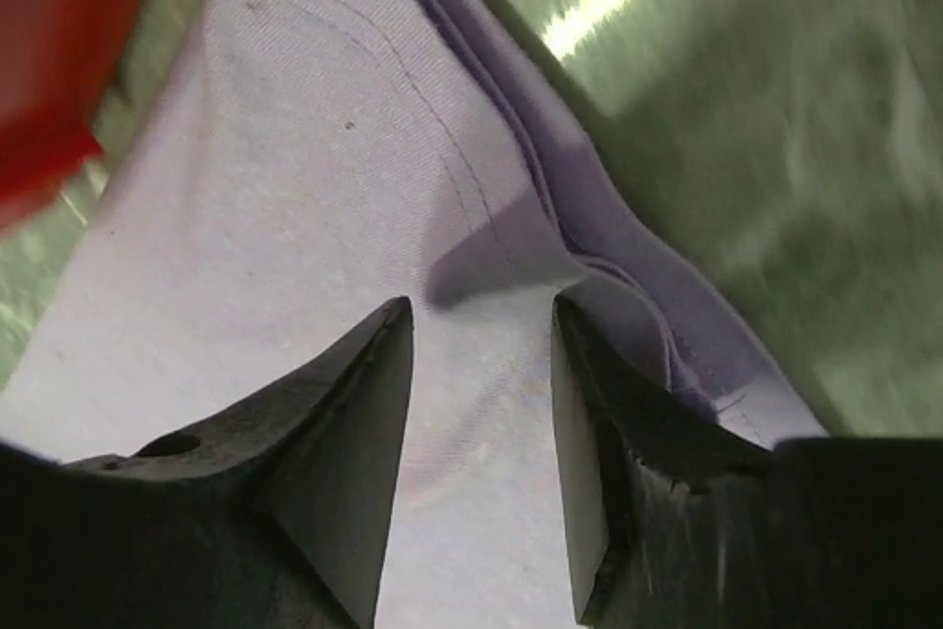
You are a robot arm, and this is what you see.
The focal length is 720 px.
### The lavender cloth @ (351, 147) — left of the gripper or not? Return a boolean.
true

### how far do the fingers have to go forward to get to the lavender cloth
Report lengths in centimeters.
2.6

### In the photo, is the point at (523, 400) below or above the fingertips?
below

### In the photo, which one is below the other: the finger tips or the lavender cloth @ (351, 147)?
the finger tips

